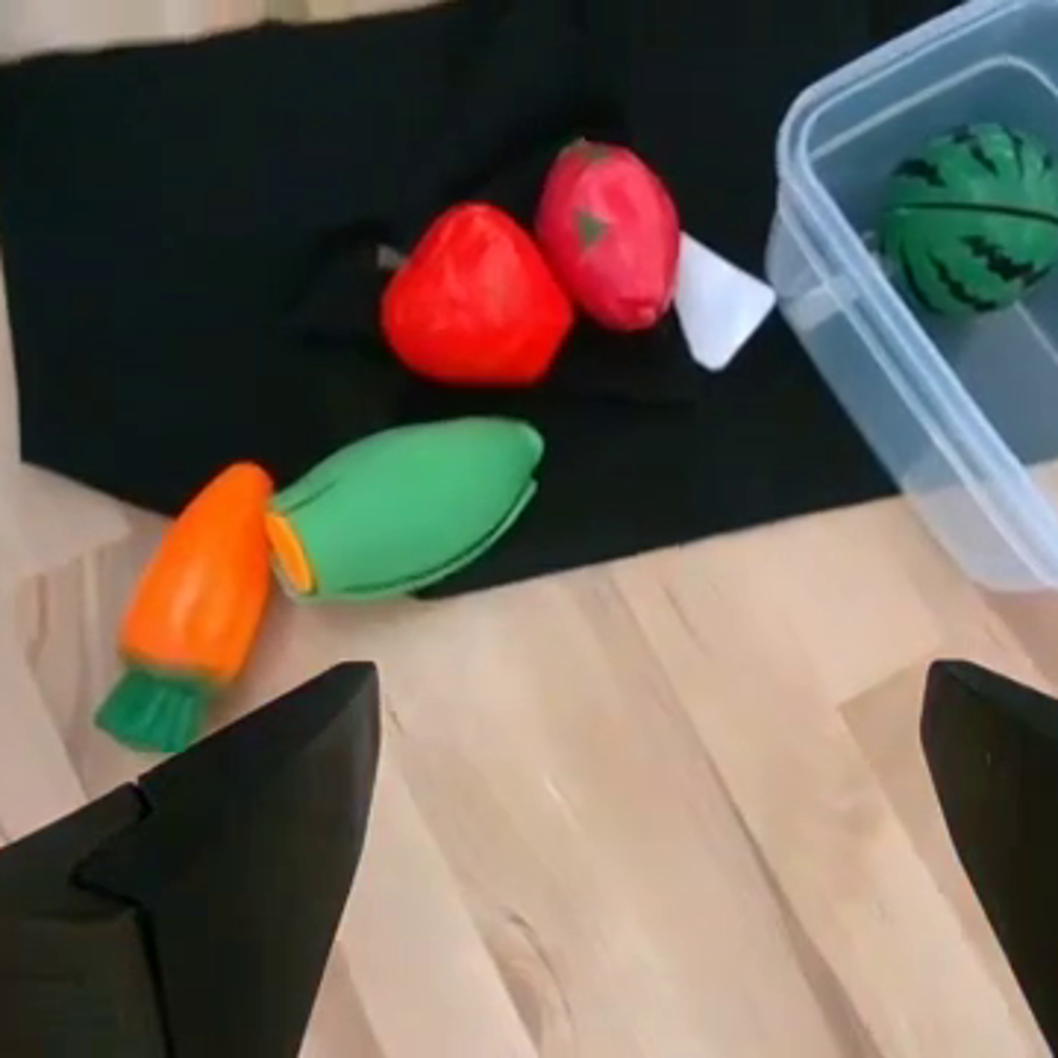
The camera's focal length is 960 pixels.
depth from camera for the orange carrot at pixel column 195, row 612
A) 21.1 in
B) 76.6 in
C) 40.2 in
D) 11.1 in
D)
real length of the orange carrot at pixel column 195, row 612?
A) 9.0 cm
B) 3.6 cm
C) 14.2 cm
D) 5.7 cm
A)
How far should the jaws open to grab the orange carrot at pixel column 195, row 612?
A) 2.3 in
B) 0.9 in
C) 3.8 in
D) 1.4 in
D)
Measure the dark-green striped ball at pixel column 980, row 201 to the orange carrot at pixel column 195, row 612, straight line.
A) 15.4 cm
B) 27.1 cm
B)
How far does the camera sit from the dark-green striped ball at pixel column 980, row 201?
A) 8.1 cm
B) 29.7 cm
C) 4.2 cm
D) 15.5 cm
B)
